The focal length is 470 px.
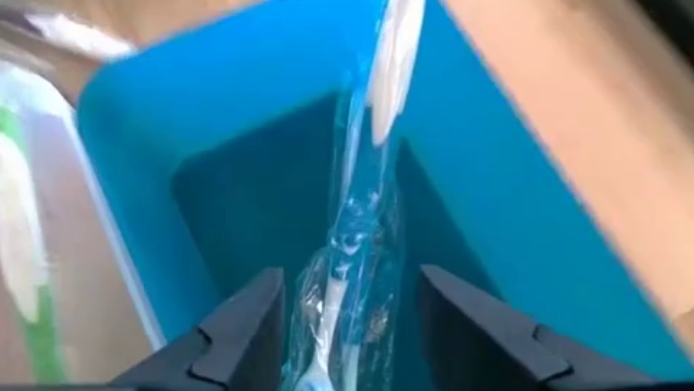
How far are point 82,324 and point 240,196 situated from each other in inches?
3.18

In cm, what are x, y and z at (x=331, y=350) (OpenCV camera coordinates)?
(-0.6, 5.7, 17.0)

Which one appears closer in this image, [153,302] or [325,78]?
[153,302]

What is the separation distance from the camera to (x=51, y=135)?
135 millimetres

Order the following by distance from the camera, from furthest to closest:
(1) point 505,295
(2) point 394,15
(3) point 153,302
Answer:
(1) point 505,295
(2) point 394,15
(3) point 153,302

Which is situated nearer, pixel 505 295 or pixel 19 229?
pixel 19 229

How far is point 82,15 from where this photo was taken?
0.724 feet

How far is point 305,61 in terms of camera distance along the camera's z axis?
0.19 meters

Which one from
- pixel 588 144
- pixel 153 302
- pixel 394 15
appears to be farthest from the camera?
pixel 588 144

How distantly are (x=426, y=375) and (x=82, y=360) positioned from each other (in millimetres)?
123

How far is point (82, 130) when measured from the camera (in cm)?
13.9

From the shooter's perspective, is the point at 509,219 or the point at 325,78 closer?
the point at 509,219

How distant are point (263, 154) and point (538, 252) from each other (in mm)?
118

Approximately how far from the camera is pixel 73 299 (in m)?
0.14

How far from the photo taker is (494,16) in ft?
0.78

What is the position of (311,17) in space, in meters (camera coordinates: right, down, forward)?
(-0.014, -0.066, 0.172)

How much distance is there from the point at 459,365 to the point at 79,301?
122 mm

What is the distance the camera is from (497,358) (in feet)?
0.23

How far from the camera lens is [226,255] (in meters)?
0.19

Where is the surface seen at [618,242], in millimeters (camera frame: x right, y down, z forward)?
(116, 20, 206)

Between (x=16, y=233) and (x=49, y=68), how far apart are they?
0.355 ft

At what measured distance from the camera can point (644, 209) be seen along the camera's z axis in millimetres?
212

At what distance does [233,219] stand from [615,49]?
20.1cm
